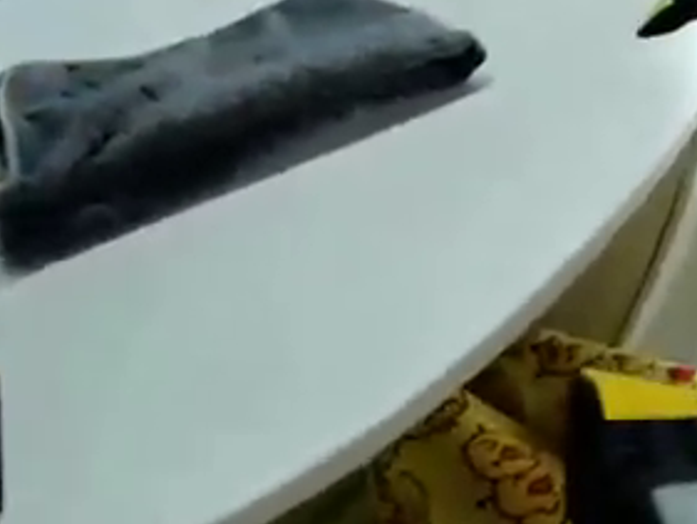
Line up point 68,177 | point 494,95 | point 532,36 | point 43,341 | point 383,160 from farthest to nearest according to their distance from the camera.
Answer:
point 532,36
point 494,95
point 383,160
point 68,177
point 43,341

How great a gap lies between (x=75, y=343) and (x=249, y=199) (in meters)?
0.120

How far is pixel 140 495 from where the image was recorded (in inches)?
6.01

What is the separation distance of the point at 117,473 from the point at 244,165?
19.6 centimetres

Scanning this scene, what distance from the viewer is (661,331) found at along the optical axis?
1210 millimetres

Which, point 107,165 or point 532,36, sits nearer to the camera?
point 107,165

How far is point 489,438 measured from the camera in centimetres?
44.0

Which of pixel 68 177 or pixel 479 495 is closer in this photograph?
pixel 68 177

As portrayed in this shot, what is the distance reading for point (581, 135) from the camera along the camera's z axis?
1.000ft

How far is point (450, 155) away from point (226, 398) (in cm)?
18.9

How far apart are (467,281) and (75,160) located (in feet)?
0.686

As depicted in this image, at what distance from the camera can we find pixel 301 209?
0.868 feet

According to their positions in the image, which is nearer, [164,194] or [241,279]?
[241,279]

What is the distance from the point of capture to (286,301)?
21.9 centimetres

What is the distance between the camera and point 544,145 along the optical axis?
0.298 meters

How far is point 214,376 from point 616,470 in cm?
14.8

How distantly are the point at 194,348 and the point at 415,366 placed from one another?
3.36 inches

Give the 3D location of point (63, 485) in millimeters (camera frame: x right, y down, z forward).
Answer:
(-95, 84, 152)

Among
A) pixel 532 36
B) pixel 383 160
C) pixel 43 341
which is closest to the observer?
pixel 43 341

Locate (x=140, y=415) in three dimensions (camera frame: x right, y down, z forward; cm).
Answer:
(-7.4, 6.0, 17.6)

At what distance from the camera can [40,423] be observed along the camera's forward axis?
170 millimetres

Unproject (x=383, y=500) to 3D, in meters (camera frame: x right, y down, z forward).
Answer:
(0.035, 0.231, 0.465)

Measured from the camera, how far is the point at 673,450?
8.1 cm
